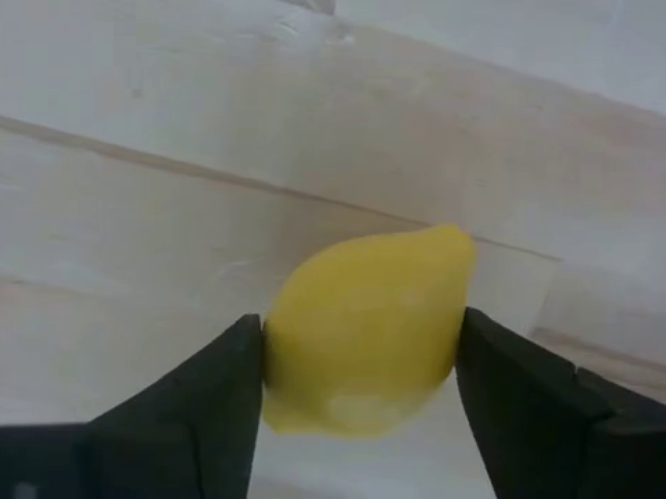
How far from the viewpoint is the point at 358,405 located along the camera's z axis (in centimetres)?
9.3

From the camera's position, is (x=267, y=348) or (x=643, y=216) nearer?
(x=267, y=348)

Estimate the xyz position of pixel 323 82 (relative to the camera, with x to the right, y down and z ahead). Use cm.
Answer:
(-0.2, -4.2, 11.3)

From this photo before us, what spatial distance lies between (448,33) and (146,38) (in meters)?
0.074

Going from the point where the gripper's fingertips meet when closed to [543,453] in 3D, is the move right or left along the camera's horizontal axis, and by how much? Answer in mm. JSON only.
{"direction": "right", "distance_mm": 26}

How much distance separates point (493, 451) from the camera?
8.5 centimetres

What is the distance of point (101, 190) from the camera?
0.117 m

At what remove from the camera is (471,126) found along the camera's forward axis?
0.386 ft

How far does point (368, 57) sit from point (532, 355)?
0.255 ft

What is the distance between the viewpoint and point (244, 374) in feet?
0.269

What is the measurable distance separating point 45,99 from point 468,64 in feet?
0.348

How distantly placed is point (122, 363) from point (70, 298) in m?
0.024

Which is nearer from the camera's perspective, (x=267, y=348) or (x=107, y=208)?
(x=267, y=348)

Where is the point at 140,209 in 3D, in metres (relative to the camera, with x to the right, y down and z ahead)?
(-0.051, -0.011, 0.119)

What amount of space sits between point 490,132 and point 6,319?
0.144 metres

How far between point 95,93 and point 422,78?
0.082 meters

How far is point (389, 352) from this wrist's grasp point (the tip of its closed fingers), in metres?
0.018

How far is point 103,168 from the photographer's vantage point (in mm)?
115

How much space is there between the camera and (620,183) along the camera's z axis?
0.124 meters

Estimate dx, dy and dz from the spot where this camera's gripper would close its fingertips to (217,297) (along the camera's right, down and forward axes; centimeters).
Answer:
(-3.9, -0.6, 1.7)

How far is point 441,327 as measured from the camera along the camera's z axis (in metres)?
0.096

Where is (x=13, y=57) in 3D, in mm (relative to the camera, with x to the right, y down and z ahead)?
(-78, -47, 107)

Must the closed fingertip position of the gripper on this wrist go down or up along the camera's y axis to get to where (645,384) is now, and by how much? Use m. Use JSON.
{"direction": "down", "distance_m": 0.022}

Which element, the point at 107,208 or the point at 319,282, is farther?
the point at 107,208

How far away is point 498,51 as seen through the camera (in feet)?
0.371
